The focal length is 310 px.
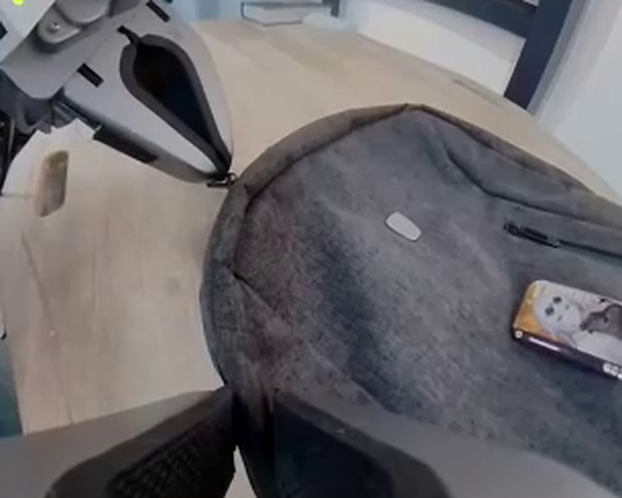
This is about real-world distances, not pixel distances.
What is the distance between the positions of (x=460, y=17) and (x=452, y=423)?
1.013m

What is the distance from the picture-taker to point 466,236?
0.196m

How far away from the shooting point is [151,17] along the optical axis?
5.12 inches

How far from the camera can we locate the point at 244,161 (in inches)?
11.06

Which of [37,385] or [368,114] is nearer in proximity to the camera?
[37,385]

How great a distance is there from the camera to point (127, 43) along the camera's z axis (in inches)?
4.74

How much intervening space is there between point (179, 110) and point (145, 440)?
17.4 centimetres

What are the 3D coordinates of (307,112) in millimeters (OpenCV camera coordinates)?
(-1, -169, 363)

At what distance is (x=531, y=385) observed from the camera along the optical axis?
0.146 m

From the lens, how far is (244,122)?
33.0 cm

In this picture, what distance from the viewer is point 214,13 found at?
56.27 inches

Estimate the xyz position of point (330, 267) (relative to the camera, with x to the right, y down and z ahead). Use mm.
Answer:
(10, 9, 159)

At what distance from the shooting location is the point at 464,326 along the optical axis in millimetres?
159

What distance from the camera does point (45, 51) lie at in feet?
0.290

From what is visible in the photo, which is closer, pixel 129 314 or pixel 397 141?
pixel 129 314

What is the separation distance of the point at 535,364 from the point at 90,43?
27.6 cm

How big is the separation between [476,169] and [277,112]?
23.4 centimetres

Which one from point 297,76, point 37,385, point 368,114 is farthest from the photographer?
point 297,76

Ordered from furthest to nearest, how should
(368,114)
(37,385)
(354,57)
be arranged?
1. (354,57)
2. (368,114)
3. (37,385)

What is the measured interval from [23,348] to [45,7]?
0.184m

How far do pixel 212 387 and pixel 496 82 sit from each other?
3.169 ft

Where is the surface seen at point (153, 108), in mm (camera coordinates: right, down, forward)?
(-79, -73, 136)

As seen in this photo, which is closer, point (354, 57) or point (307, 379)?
point (307, 379)
